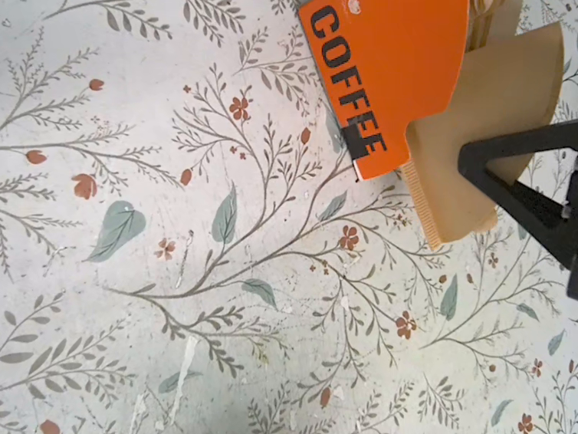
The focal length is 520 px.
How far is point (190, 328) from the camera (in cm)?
27.4
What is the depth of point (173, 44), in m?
0.277
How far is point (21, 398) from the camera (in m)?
0.228
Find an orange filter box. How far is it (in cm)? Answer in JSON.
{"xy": [433, 77], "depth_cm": 27.1}
